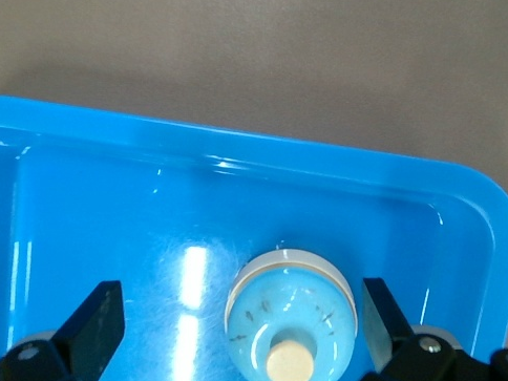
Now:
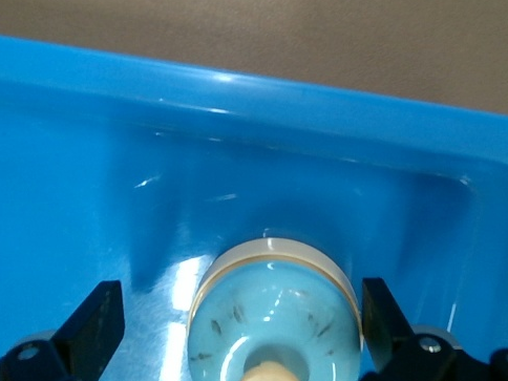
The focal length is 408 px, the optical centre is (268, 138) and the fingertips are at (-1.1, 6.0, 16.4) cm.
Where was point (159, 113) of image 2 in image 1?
[195, 160]
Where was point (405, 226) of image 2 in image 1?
[387, 238]
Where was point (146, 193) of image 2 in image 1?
[187, 217]
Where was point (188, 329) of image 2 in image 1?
[225, 318]
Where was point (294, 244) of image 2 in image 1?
[303, 253]
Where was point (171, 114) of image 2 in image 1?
[205, 161]
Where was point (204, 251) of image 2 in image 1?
[234, 259]
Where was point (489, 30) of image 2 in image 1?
[449, 91]
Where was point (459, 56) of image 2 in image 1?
[426, 110]
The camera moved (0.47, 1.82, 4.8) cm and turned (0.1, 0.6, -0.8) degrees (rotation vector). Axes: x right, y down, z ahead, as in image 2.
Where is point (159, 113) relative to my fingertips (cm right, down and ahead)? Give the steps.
Match in image 1: (195, 160)
Lens distortion: small
Corrected for the turn = (195, 160) rotated by (-0.1, -0.6, 0.8) degrees = (190, 160)
Parallax in y = 160 - 113 = 47 px
Pixels from centre = 160 - 138 = 22 px
Depth = (focal length * move down - pixels from centre * move ahead) / parallax = (408 * 1.82 - 22 * 4.8) / 47 = (742.56 - 105.6) / 47 = 636.96 / 47 = 13.6 cm
Right of the camera = (x - centre x) * depth / focal length = (159 - 268) * 13.6 / 408 = -3.6 cm
Down from the camera = (y - centre y) * depth / focal length = (113 - 138) * 13.6 / 408 = -0.8 cm
Offset = (right, down, depth) - fingertips = (-3.6, -0.8, 13.6) - (-1.1, 6.0, 16.4) = (-2.5, -6.8, -2.8) cm
If I closed now, would that point be between the fingertips? no
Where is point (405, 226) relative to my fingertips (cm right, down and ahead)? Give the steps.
Match in image 1: (387, 238)
Lens distortion: small
Corrected for the turn = (387, 238) rotated by (-0.1, -0.6, 0.8) degrees = (381, 240)
Parallax in x = 381 - 405 = -24 px
Pixels from centre = 381 - 268 = 113 px
Depth = (focal length * move right - pixels from centre * move ahead) / parallax = (408 * 0.47 - 113 * 4.8) / (-24) = (191.76 - 542.4) / (-24) = -350.64 / (-24) = 14.6 cm
Right of the camera = (x - centre x) * depth / focal length = (405 - 268) * 14.6 / 408 = 4.9 cm
Down from the camera = (y - centre y) * depth / focal length = (226 - 138) * 14.6 / 408 = 3.1 cm
Offset = (right, down, depth) - fingertips = (4.9, 3.1, 14.6) - (-1.1, 6.0, 16.4) = (6.0, -2.9, -1.8) cm
If I closed now, would that point be between the fingertips? no
